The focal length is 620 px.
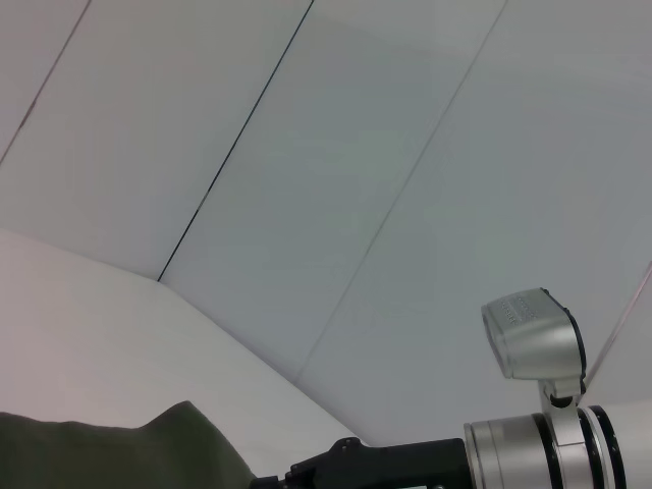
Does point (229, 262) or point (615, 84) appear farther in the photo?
point (229, 262)

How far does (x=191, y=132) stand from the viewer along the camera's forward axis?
3.806 feet

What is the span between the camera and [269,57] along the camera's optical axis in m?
1.22

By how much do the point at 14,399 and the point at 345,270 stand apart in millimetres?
638

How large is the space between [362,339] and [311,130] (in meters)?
0.41

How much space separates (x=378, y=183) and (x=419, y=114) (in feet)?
0.45

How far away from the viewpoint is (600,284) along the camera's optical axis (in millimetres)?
828

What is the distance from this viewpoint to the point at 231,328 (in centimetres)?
113.5

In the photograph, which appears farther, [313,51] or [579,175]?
[313,51]

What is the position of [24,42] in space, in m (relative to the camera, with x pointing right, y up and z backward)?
(-0.417, 0.294, -0.889)

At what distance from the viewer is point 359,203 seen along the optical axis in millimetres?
1069

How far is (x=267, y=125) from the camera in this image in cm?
122.1

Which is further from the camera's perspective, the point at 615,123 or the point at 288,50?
the point at 288,50

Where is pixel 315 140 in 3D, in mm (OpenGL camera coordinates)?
(-8, 203, -1154)

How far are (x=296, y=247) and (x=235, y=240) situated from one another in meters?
0.14

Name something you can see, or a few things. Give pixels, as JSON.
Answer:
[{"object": "shirt", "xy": [123, 452]}]

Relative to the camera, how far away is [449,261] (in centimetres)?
95.2

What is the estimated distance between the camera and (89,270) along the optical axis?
101.1cm
